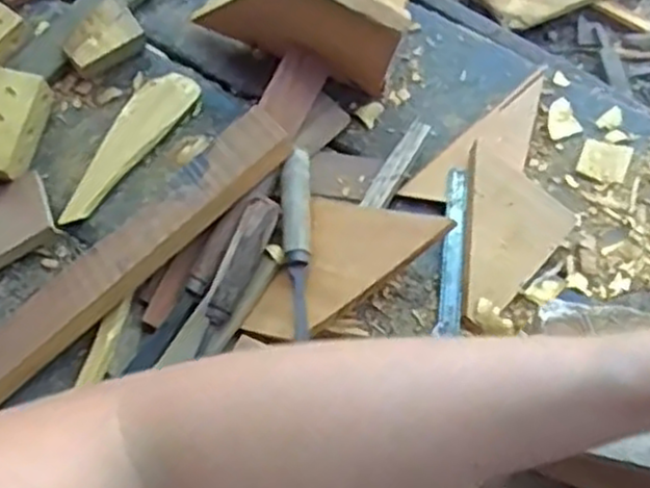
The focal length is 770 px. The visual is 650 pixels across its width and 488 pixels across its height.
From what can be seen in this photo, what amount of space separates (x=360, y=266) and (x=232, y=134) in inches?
7.21

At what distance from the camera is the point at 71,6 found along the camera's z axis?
89.7 centimetres

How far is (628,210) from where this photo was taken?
0.74 m

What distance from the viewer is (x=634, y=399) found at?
239mm

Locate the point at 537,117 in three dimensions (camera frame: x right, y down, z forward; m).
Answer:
(0.219, -0.131, 0.783)

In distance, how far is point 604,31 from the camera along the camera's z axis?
4.749 feet

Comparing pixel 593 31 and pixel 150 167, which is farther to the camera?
pixel 593 31

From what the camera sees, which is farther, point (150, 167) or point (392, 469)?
point (150, 167)

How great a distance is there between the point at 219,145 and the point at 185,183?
50mm

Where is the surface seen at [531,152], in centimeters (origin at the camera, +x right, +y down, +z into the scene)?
(21.1, -9.3, 77.3)

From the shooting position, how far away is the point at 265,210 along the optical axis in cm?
71.7

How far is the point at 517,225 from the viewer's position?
2.395ft

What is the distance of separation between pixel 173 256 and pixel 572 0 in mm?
1009

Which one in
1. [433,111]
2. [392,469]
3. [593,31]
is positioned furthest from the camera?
[593,31]

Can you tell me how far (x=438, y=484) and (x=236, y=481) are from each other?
6.7 cm

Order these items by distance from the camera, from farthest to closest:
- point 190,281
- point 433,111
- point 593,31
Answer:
1. point 593,31
2. point 433,111
3. point 190,281

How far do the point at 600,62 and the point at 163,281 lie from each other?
3.393 ft

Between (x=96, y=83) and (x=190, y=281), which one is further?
(x=96, y=83)

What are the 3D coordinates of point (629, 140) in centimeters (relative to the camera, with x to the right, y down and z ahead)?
(31.5, -10.7, 77.4)

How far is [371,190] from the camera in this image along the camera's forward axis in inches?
29.61

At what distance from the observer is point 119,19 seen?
2.730 feet

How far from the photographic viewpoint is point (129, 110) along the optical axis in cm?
83.6

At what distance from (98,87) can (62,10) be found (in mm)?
109
